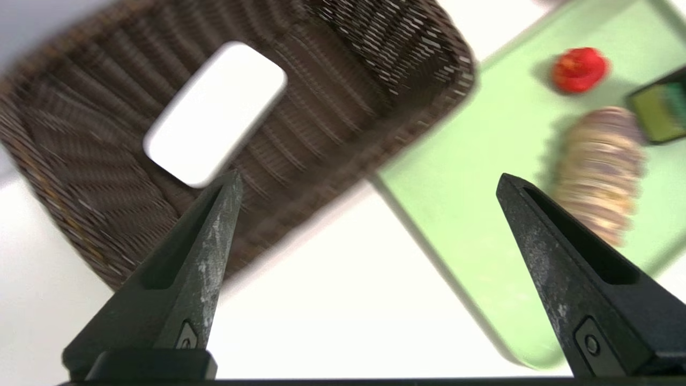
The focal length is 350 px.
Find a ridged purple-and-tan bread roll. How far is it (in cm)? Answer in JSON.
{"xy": [600, 166], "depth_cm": 31.0}
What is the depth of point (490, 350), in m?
0.320
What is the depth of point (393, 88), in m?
0.333
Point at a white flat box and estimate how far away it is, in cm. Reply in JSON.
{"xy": [214, 113], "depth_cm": 29.8}
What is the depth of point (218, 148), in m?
0.294
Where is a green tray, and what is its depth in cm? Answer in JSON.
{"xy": [482, 149], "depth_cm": 34.9}
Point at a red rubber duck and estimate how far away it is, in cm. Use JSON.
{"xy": [578, 68], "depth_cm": 33.2}
